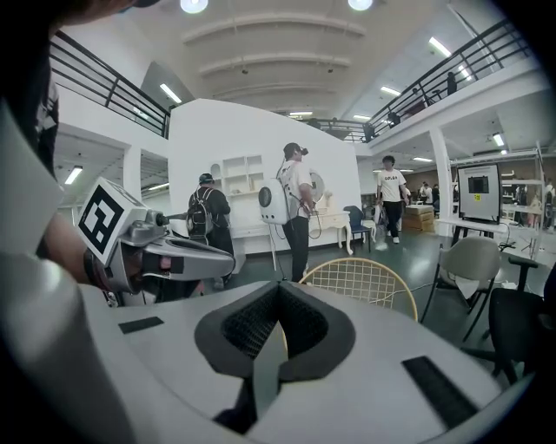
Along the viewing direction, how far away is the point at (279,125)? Looks like 2.24 m.
the depth at the point at (363,108)? Approximately 4.61 m.
How far is the point at (186,158) from where the picture was taken? It's roughly 2.21 m from the lens.
As seen in the photo, which lies farther from the camera: the point at (398,181) or the point at (394,270)? I'd go with the point at (398,181).
Checking: how far is the point at (373,193) from my camera right now? Roughly 4.92 m from the viewpoint.
How far away does the point at (256,238) sit from the point where this was shot? Maybe 2.52 m.
